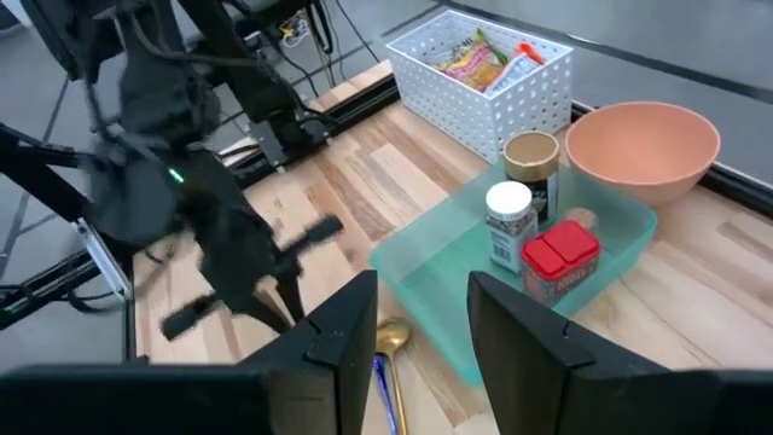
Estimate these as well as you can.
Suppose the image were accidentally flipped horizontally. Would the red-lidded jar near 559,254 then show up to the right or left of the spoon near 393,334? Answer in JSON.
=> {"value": "left"}
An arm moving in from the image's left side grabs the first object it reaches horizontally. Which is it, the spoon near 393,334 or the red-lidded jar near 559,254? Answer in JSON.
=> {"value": "the spoon"}
